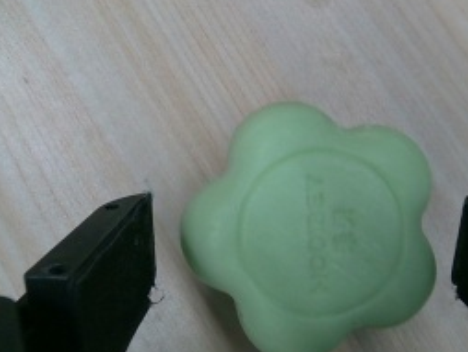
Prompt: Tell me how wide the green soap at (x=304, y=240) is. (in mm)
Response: 58 millimeters.

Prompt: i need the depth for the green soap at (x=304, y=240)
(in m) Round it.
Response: 0.09 meters.

